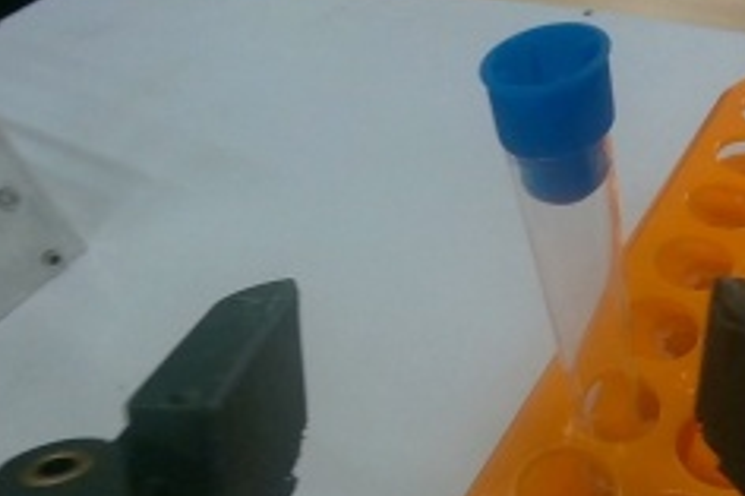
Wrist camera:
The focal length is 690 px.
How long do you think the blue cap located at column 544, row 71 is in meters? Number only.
0.023

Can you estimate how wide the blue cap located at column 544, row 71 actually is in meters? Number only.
0.014

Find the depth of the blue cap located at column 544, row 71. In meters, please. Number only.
0.088

